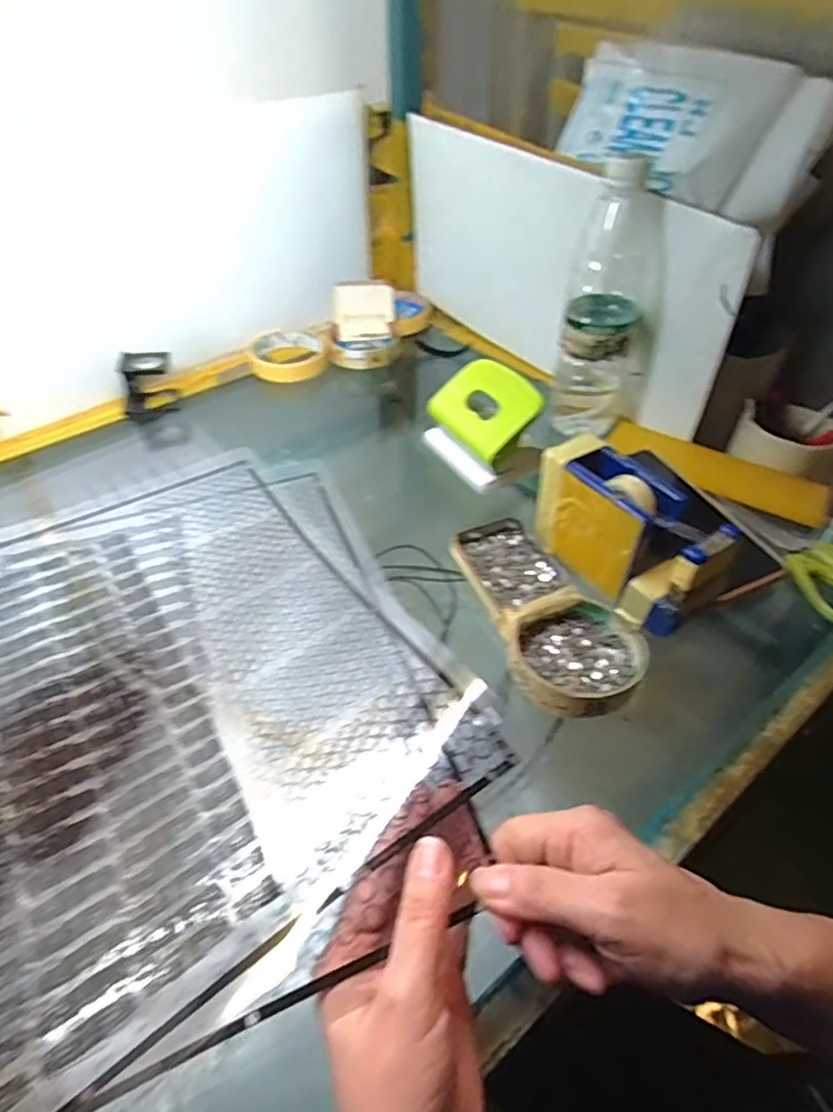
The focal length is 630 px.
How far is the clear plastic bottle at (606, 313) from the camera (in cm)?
54.6
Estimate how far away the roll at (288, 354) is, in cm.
72.0
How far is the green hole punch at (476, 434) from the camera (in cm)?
55.3
